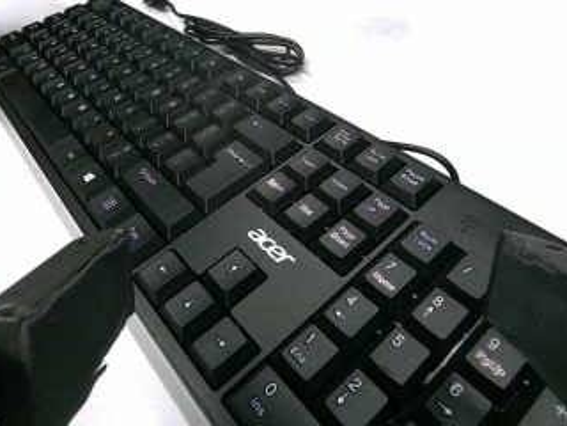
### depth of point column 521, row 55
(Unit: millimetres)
242 mm

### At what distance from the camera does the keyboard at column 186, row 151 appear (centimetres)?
18.5 cm

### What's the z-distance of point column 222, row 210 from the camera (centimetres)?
16.3 cm

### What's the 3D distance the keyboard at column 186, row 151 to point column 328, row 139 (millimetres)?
68 mm

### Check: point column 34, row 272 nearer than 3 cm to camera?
no

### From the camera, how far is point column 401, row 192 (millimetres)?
155 mm

